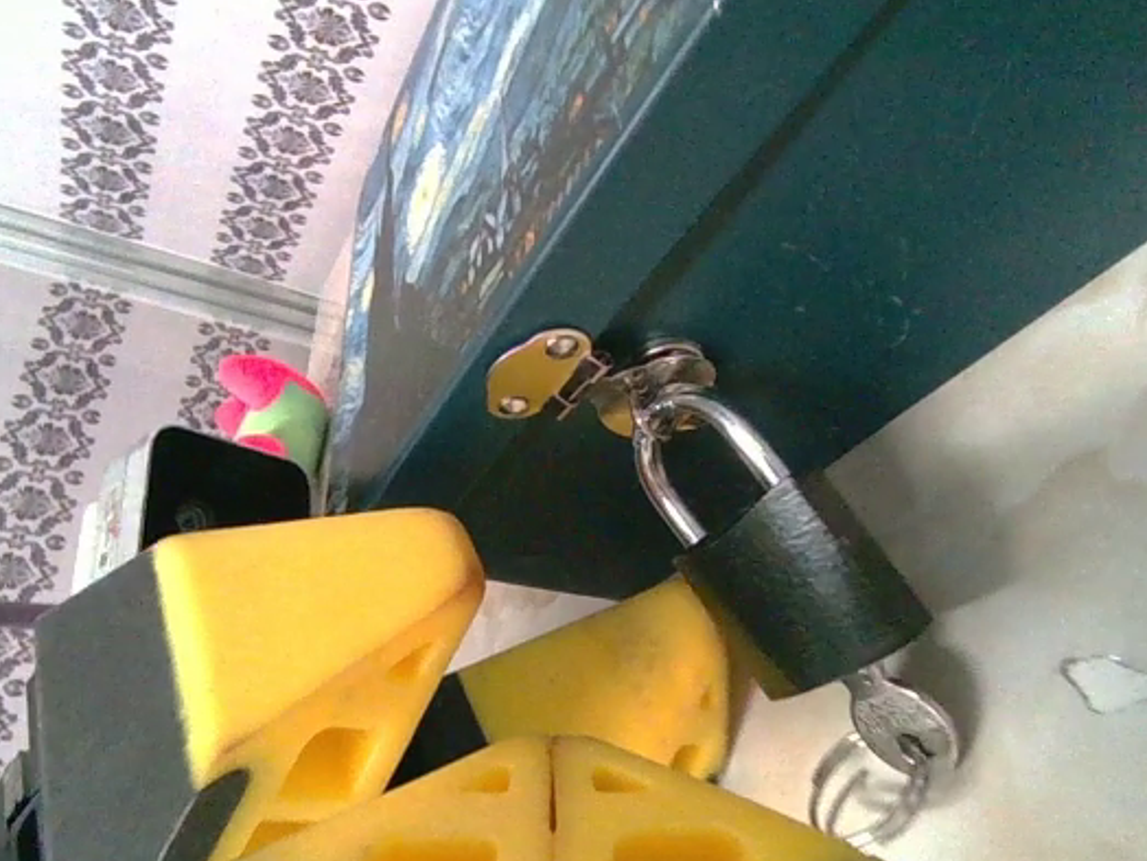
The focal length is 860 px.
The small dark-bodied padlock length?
approximately 5 cm
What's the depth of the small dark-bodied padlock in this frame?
approximately 12 cm
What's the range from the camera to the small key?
approximately 13 cm
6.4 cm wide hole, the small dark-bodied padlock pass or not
yes
